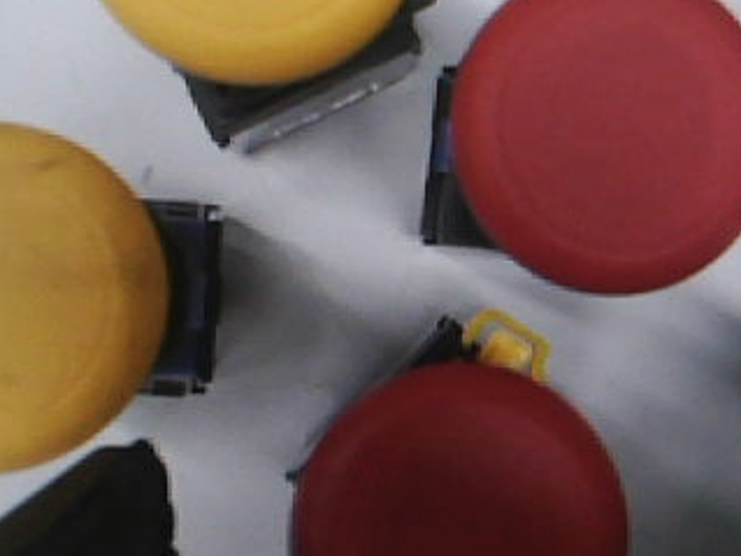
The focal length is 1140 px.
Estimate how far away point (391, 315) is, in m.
0.201
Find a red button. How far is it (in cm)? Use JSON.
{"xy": [461, 529], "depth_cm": 12.5}
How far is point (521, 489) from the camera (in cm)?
12.6
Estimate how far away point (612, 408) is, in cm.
20.5
